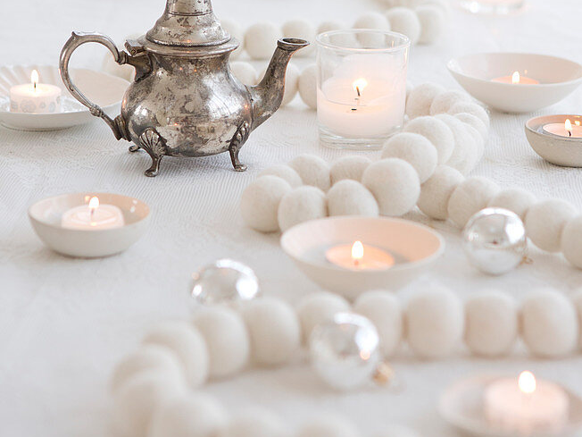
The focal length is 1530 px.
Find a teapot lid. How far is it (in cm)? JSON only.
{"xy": [187, 12], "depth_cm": 98.9}
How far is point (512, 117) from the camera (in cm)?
114.9
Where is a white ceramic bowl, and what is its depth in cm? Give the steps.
Location: (369, 233)
Edges: (284, 251), (441, 251)
Apparent size = 441 - 284 = 157 px
Actual size: about 8.8 cm
Depth = focal length * actual size / apparent size = 1530 * 8.8 / 157 = 85.8 cm
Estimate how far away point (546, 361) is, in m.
0.796
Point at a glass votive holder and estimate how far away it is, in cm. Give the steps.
Location: (361, 88)
Edges: (353, 148), (367, 29)
Apparent size = sqrt((367 - 353)^2 + (148 - 29)^2) = 120 px
Actual size: about 8.3 cm
Depth = focal length * actual size / apparent size = 1530 * 8.3 / 120 = 105.8 cm
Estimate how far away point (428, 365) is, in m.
0.790
